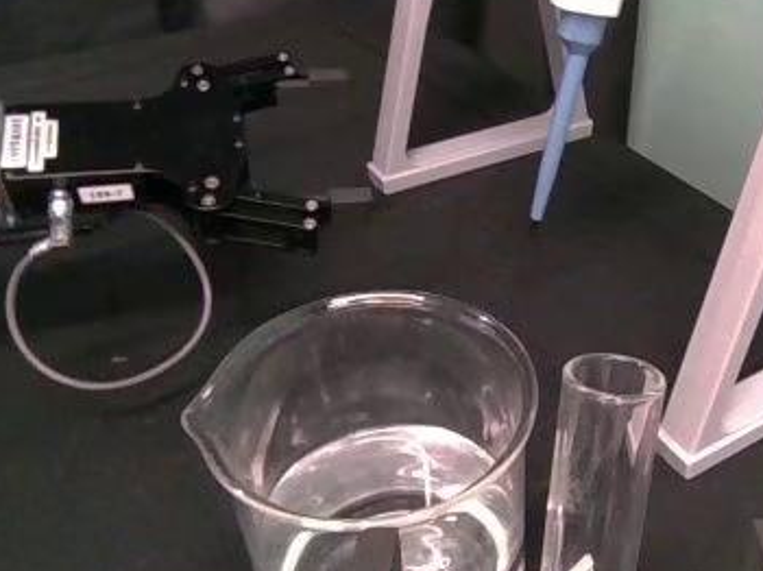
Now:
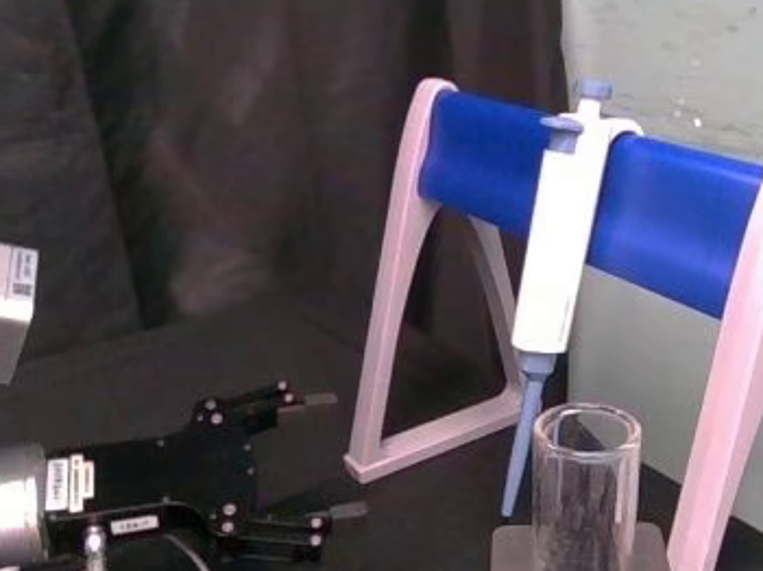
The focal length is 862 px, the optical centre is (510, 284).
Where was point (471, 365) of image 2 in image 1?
[519, 84]
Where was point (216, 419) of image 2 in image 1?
[203, 86]
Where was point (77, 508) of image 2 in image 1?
[37, 168]
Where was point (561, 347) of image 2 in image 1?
[613, 12]
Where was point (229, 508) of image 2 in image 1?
[212, 181]
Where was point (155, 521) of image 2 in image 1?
[130, 192]
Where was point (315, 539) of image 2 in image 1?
[309, 223]
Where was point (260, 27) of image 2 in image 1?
out of view
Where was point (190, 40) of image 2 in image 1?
out of view
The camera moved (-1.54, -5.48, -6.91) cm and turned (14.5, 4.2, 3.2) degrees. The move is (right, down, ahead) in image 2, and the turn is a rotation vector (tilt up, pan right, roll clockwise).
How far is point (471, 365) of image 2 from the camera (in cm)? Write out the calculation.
In image 1: (519, 84)
Lens distortion: small
Corrected for the turn = (519, 84) rotated by (-14.5, -4.2, -3.2) degrees = (451, 307)
Disparity in y = 307 - 365 = -58 px
Pixels from centre = 307 - 284 = 23 px
Depth = (focal length * move down - pixels from centre * move ahead) / disparity = (862 * (-5.48) - 23 * (-6.91)) / (-58) = (-4723.76 - (-158.93)) / (-58) = -4564.83 / (-58) = 78.7 cm
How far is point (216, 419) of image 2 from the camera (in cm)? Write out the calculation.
In image 1: (203, 86)
Lens distortion: small
Corrected for the turn = (203, 86) rotated by (-14.5, -4.2, -3.2) degrees = (133, 324)
Disparity in y = 324 - 419 = -95 px
Pixels from centre = 324 - 284 = 40 px
Depth = (focal length * move down - pixels from centre * move ahead) / disparity = (862 * (-5.48) - 40 * (-6.91)) / (-95) = (-4723.76 - (-276.4)) / (-95) = -4447.36 / (-95) = 46.8 cm
